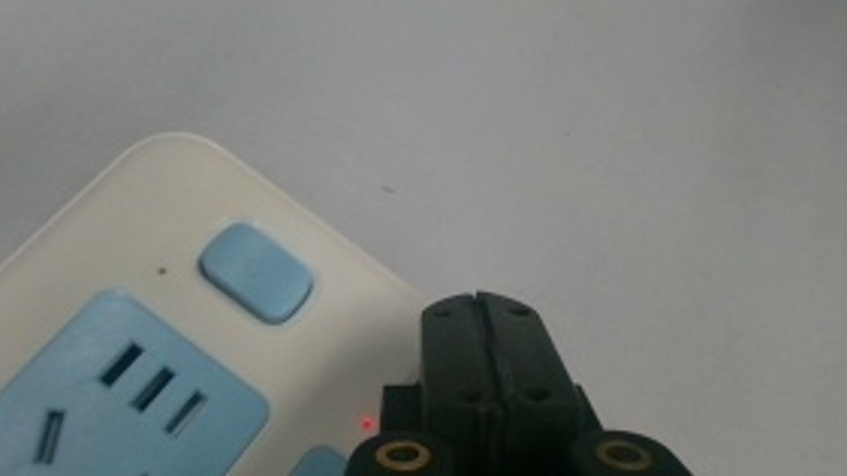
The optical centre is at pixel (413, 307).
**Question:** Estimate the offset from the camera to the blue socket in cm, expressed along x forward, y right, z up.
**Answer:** (10.0, -4.7, -2.0)

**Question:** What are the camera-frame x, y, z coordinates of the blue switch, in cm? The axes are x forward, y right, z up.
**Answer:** (11.2, -2.7, 0.6)

